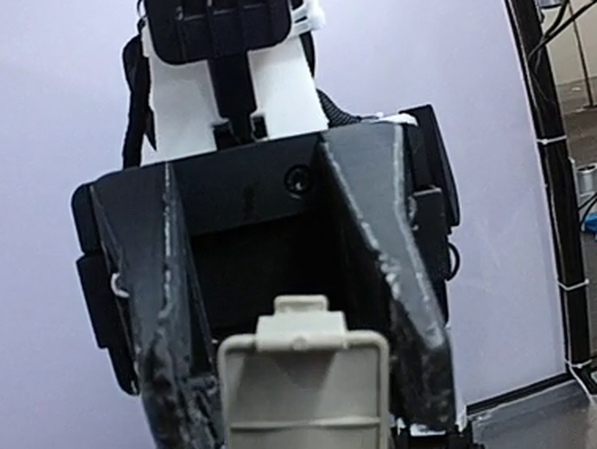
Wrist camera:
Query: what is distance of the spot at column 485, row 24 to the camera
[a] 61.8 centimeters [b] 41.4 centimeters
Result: a
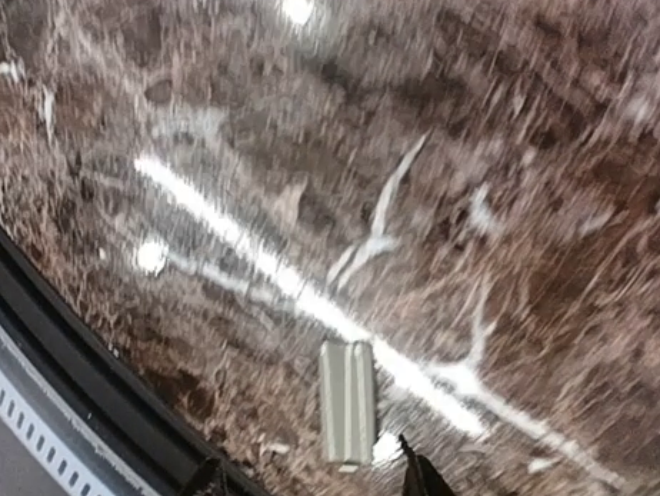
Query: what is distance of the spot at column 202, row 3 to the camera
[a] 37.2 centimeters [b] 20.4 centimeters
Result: b
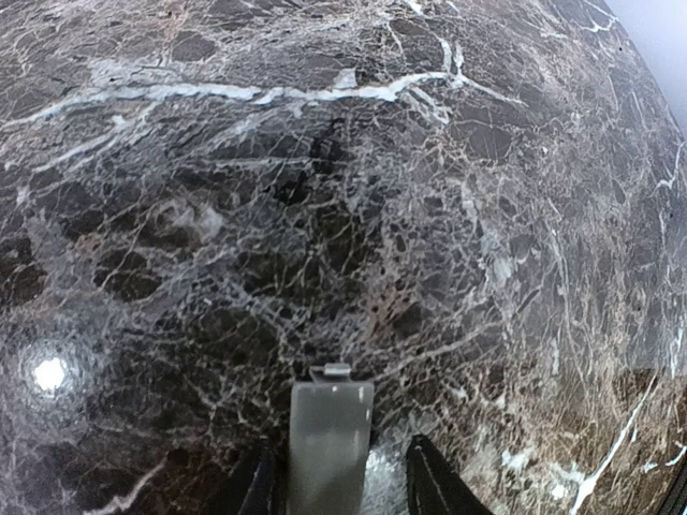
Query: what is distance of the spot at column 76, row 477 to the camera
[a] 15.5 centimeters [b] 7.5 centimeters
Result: b
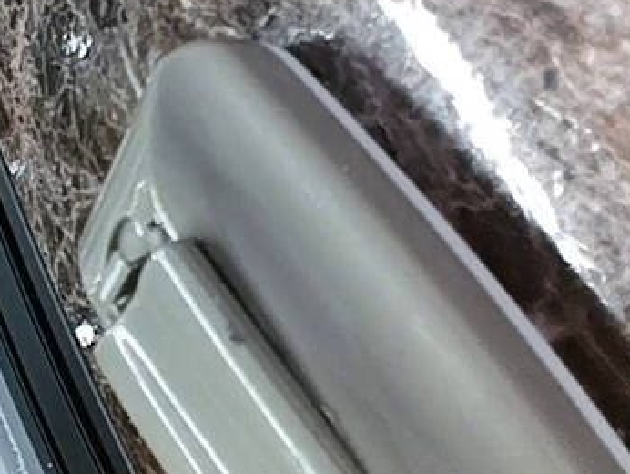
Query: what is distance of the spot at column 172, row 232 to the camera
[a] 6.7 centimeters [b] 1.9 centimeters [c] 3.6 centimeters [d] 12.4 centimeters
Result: a
